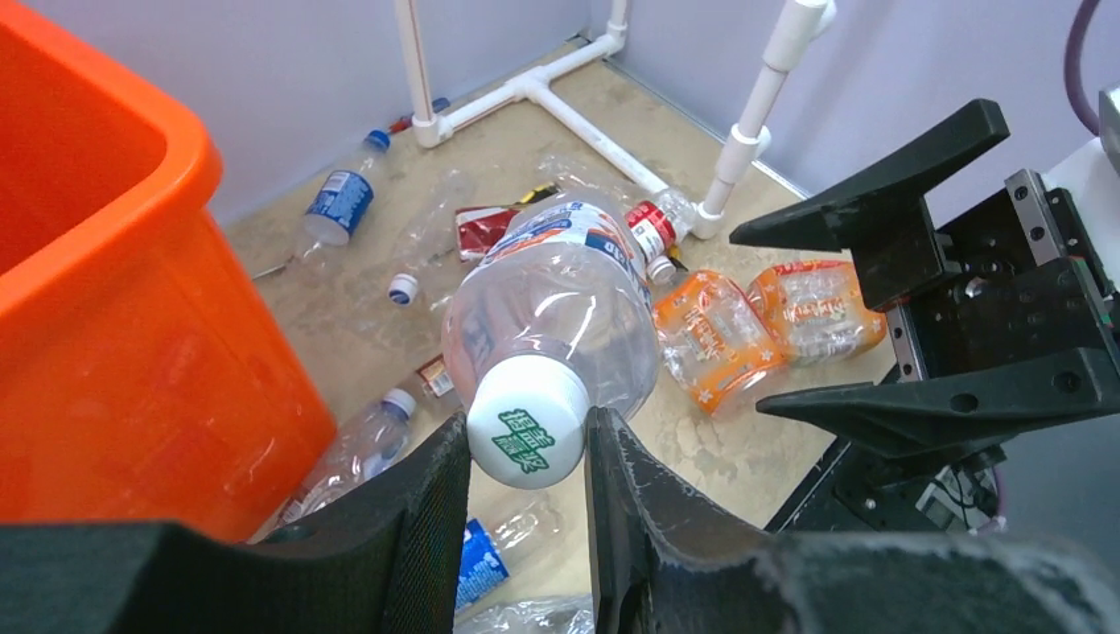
> Which would take less wrapping paper to cover completely, the blue-capped bottle at [340, 205] or the cap at [530, 406]?
the cap
> If the cap at [530, 406] is tapped gently on its left side as the camera sees it, so it shifts a bit, are the blue-capped bottle at [340, 205] and the cap at [530, 406] further apart or closer together afterwards?
further apart
> If a lid made to fit the cap at [530, 406] were put over the blue-capped bottle at [340, 205], would it be too small?
yes
> With pixel x increasing to the right, is the blue-capped bottle at [340, 205]'s x-coordinate minus the image centre's x negative or positive?
negative
> If this scene were split into depth-ordered layers for compositing, would the layer for the cap at [530, 406] sit below the layer for the blue-capped bottle at [340, 205]?
no
